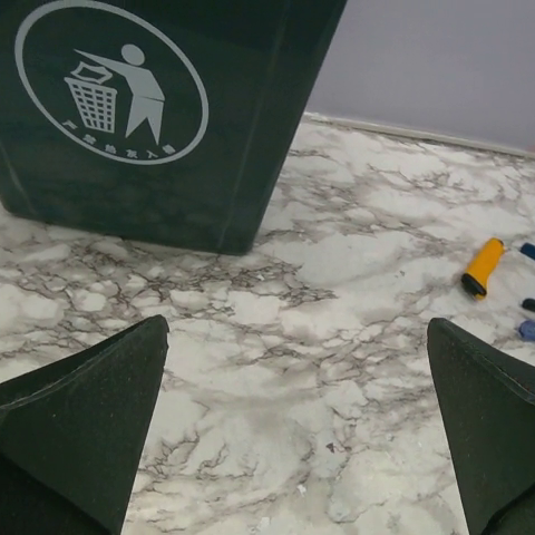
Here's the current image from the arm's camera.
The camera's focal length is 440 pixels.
fingers to the bin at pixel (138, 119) forward along the gripper's pointing direction: 22.5cm
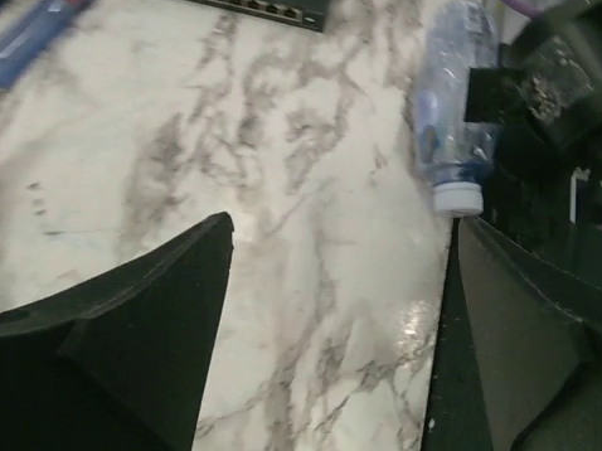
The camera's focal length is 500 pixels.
fingers to the small screwdriver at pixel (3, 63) forward along the gripper's pointing direction: 18.5cm
